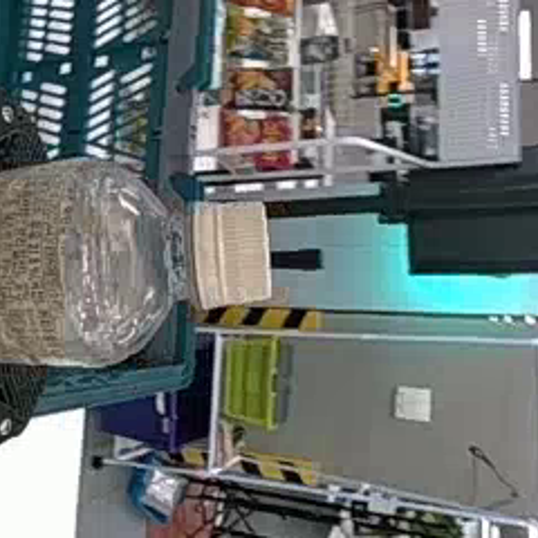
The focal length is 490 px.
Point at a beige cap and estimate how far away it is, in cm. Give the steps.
Location: (218, 263)
Edge pixels: (196, 256), (267, 252)
Apparent size = √((267 − 196)² + (256 − 252)²) = 71 px
Physical size ≈ 2.2 cm
Distance = focal length × physical size ÷ apparent size = 490 × 2.2 ÷ 71 = 15.2 cm
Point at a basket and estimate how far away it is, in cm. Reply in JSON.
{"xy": [72, 52], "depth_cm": 49.3}
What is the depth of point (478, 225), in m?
1.251
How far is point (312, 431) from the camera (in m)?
2.046
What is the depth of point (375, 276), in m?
2.050
